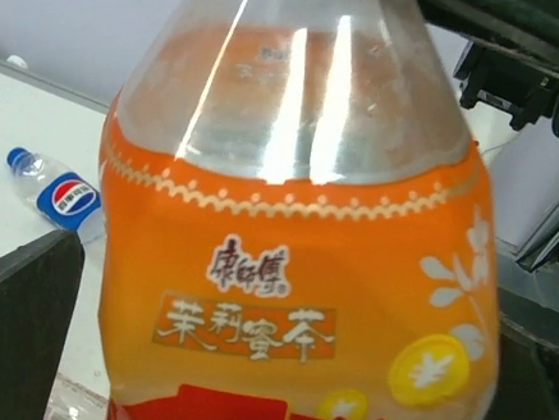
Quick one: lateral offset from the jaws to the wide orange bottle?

right 1.1 centimeters

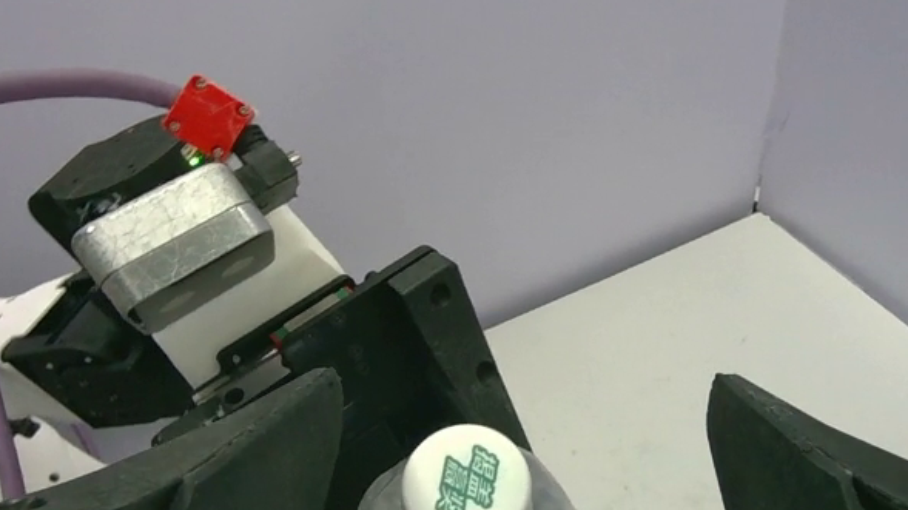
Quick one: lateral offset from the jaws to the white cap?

left 1.3 centimeters

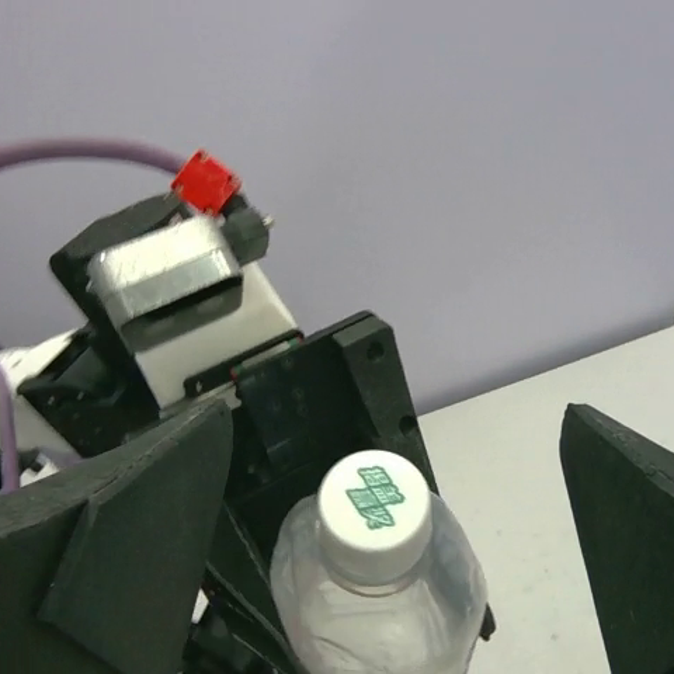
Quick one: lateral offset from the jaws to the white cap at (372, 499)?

left 0.6 centimeters

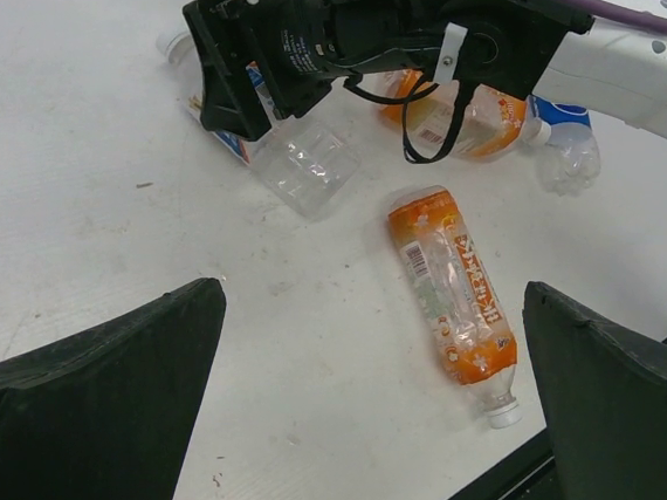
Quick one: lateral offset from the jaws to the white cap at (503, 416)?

right 11.3 centimeters

